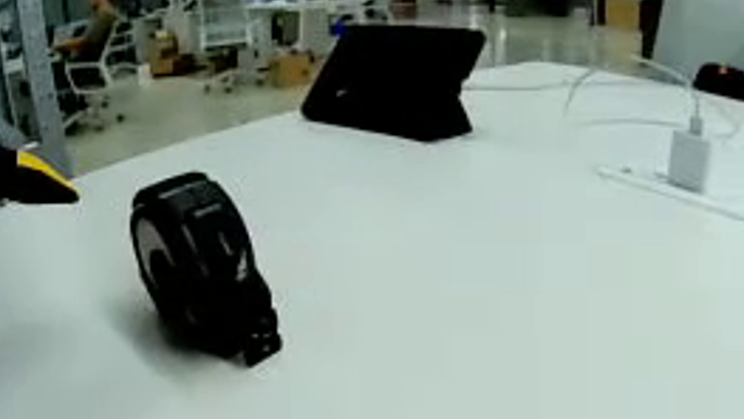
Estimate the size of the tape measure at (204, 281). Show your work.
True size ~ 9.9 cm
Opposite edges: (166, 179), (231, 354)
Apparent size = sqrt((231 - 166)**2 + (354 - 179)**2) = 187 px
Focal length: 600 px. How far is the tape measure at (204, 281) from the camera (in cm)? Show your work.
Distance from the camera = focal length * true size / apparent size = 600 * 9.9 / 187 = 31.8 cm
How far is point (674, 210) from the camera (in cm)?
45.3
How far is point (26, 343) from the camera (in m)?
0.33
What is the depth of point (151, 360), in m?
0.31
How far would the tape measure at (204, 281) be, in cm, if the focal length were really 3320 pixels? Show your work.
Distance from the camera = focal length * true size / apparent size = 3320 * 9.9 / 187 = 175.8 cm
